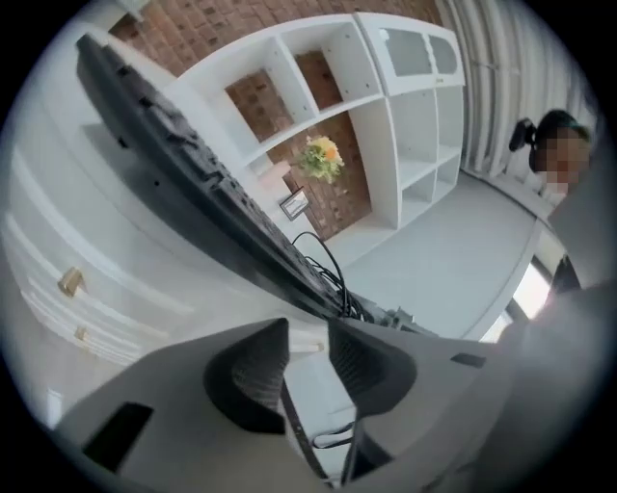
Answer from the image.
What's the depth of point 389,323 in this frame? [millimetres] No need to be exact. Digits only.
205

What's the depth of point 328,370 in this frame? [millimetres] No need to be exact. Digits only.
751

What's the depth of point 322,198 in this frame? [millimetres] No need to be exact. Digits only.
834

What's the depth of point 413,167 in this frame? [millimetres] No need to be exact. Digits only.
597

What's the depth of point 392,244 in this frame? [millimetres] No need to be exact. Digits only.
811

What's the depth of point 388,265 in this frame? [millimetres] No need to be exact. Digits only.
761

Point 378,148 — depth? [millimetres] No need to be exact. Digits only.
514

Could you tell me how far apart point 389,323 and point 328,370 really are? [millimetres] No need to be exact. Digits only.
866

